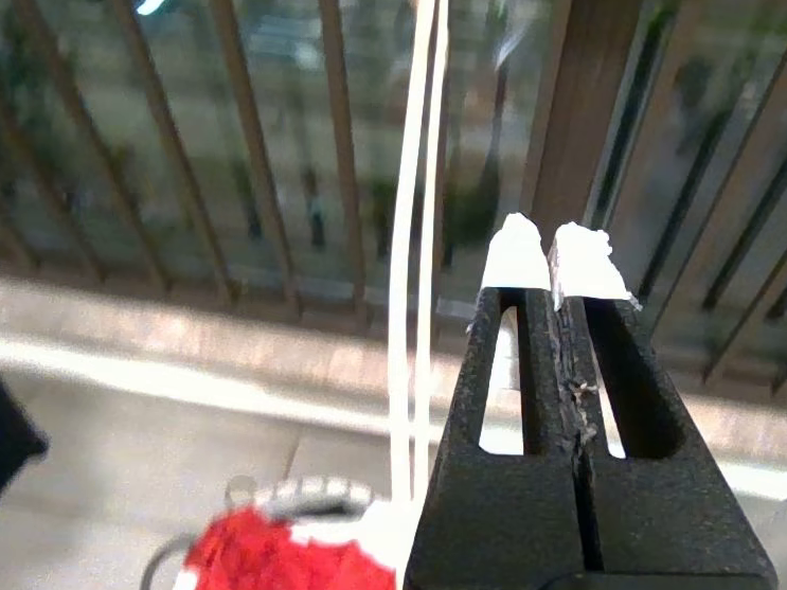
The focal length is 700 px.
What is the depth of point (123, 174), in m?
1.069
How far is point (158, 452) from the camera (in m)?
1.404
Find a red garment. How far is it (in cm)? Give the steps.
Pixel: (280, 585)
Endpoints: (197, 571), (391, 571)
Size in pixels = 391 - 197 = 194 px
True size ≈ 27.0 cm
Depth = focal length · true size / size in pixels = 700 · 27.0 / 194 = 97.4 cm
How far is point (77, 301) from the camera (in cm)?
130.1
